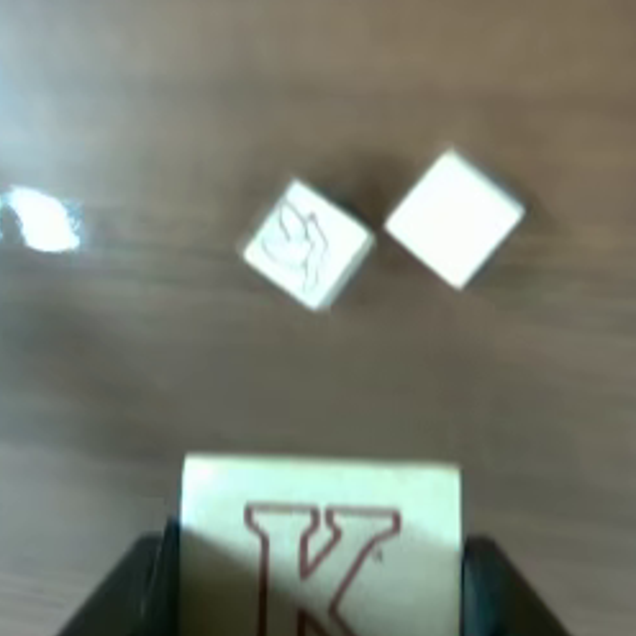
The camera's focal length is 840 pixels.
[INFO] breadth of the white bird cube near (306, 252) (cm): 3.3
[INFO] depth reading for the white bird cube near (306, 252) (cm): 26.6
